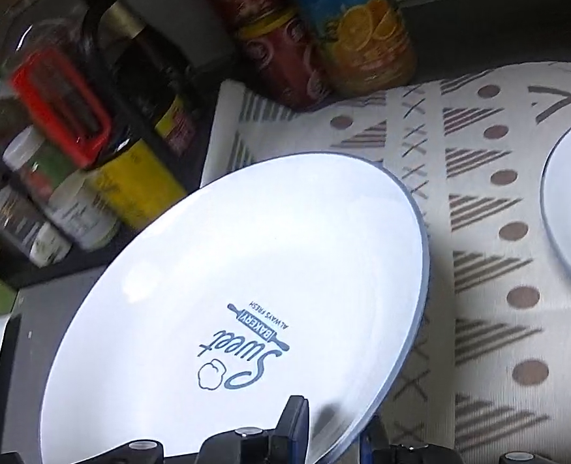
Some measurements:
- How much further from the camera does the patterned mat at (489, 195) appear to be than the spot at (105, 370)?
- Approx. 7.3 centimetres
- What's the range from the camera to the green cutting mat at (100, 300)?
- Not in frame
